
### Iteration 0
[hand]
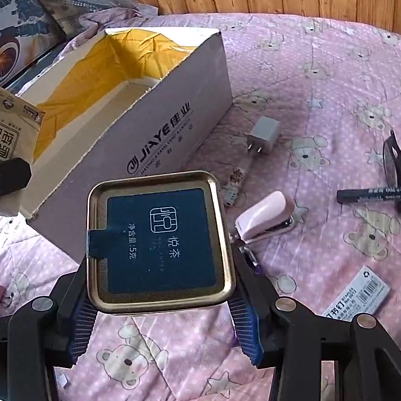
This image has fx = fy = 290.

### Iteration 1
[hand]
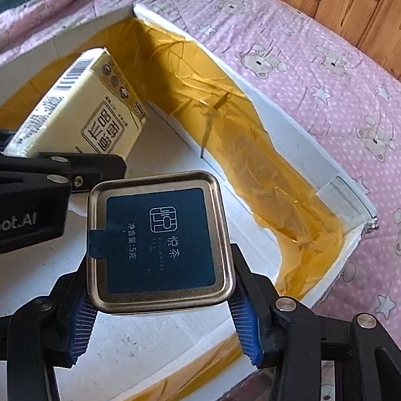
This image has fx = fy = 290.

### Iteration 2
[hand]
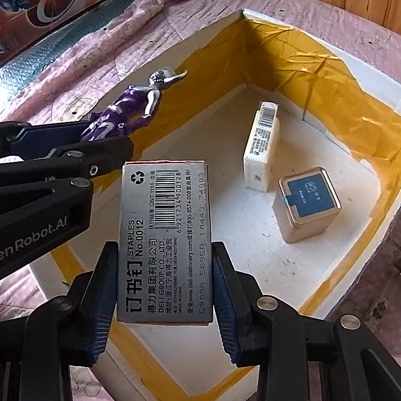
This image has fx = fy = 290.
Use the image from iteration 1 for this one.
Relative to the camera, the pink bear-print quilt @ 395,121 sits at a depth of 29.6 cm.
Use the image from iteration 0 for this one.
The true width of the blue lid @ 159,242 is 4.7 cm.
